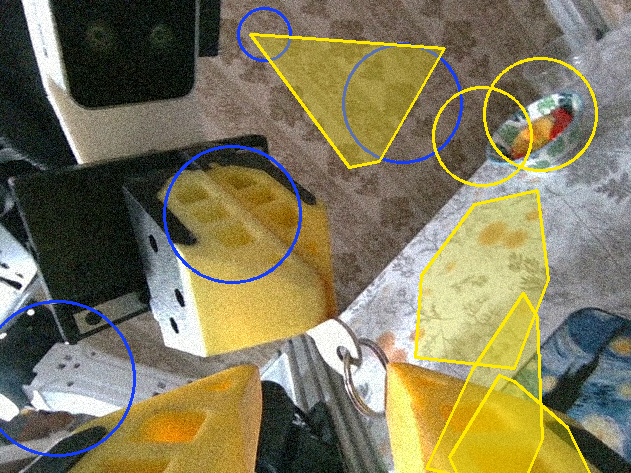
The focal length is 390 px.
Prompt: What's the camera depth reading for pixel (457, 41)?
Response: 65.3 centimeters.

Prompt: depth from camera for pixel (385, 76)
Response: 64.6 centimeters.

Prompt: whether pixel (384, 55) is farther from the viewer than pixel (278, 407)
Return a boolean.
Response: True

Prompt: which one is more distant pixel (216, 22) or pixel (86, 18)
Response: Pixel (216, 22).

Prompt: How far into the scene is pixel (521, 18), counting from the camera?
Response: 66.3 centimeters.

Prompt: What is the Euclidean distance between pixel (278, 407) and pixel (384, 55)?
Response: 55.6 centimeters.

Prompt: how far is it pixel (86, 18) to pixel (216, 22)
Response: 4.3 centimeters.

